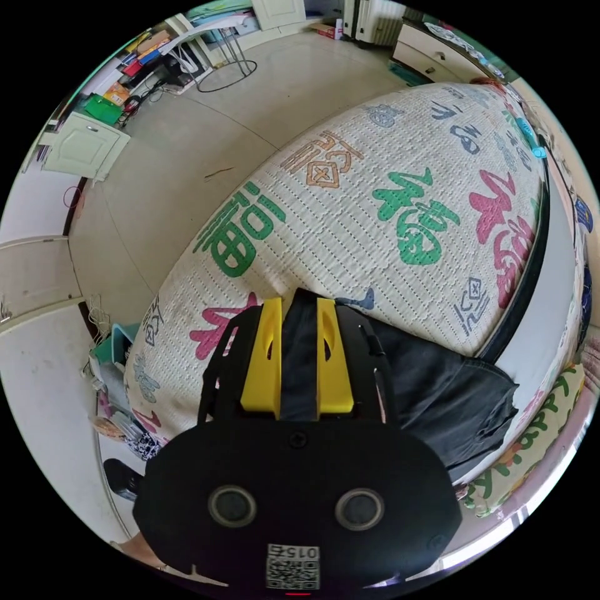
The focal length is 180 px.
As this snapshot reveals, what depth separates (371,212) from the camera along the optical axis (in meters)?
0.12

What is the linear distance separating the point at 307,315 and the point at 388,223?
0.10 metres

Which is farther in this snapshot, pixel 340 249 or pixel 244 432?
pixel 340 249

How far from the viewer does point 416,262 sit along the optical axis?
0.12m

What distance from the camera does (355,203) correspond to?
0.12 meters

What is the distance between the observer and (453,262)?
112mm

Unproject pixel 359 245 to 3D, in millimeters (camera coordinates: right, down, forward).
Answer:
(48, -44, 125)

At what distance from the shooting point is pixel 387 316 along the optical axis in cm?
12.7

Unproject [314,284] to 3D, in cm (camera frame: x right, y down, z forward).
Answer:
(1.4, -1.5, 13.4)

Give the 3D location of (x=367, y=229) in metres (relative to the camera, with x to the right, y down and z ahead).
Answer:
(0.055, -0.057, 0.123)

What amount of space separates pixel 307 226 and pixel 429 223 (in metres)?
0.10

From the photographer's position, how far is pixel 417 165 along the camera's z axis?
0.361 ft

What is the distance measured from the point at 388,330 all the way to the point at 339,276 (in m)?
0.06

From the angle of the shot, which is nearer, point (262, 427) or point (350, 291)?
point (262, 427)

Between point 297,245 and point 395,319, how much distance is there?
9.7 centimetres

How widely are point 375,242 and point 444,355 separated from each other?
0.12 metres

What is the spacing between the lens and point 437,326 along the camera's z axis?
12.1cm

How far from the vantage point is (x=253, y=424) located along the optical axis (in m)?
0.05

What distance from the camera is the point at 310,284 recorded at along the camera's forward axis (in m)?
0.14

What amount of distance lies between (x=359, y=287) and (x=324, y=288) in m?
0.03

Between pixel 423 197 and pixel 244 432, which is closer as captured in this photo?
pixel 244 432
